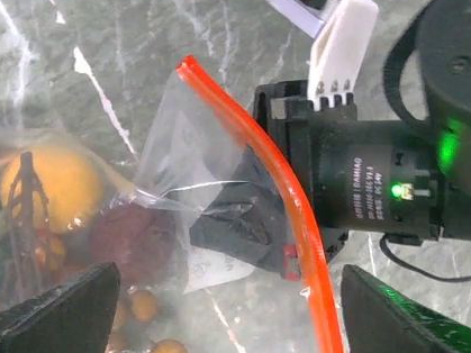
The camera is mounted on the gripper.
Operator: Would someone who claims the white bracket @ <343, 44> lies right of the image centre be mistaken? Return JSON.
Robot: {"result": "no"}
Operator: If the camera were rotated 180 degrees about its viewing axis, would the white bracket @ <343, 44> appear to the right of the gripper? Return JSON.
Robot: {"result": "no"}
